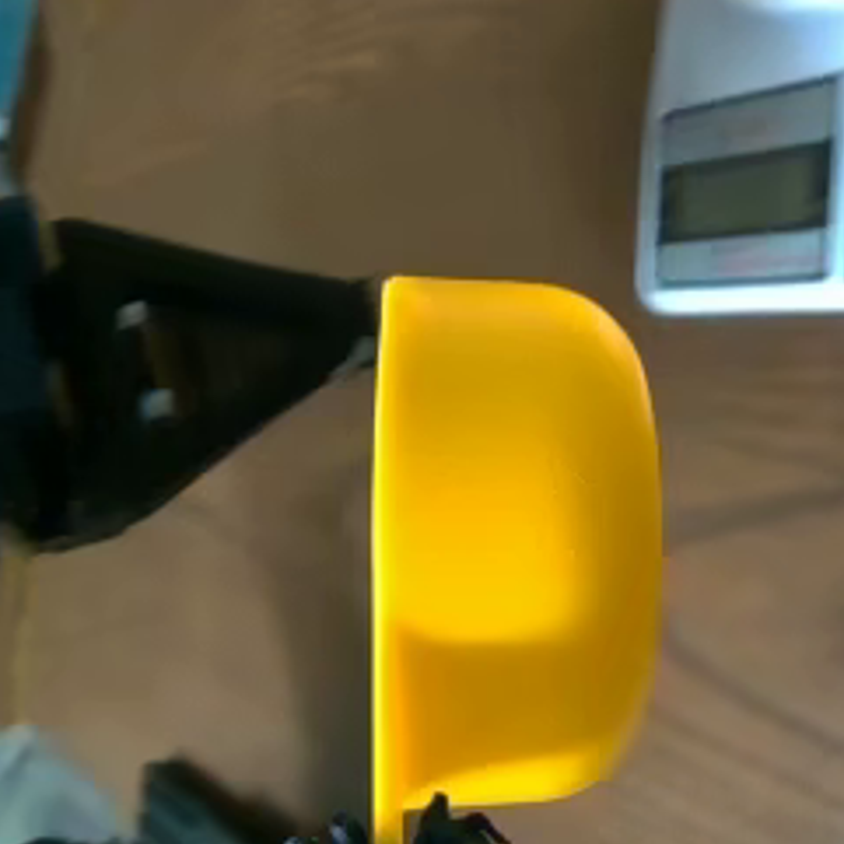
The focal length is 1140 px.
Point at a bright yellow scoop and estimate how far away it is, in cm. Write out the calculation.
Position in the image: (520, 478)
Opposite edges: (516, 285), (516, 803)
Apparent size = 803 − 285 = 518 px
Actual size ≈ 4.8 cm
Distance = focal length × actual size / apparent size = 1140 × 4.8 / 518 = 10.6 cm
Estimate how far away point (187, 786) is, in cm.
64.9
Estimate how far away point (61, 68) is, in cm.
96.9
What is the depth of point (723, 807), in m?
0.346
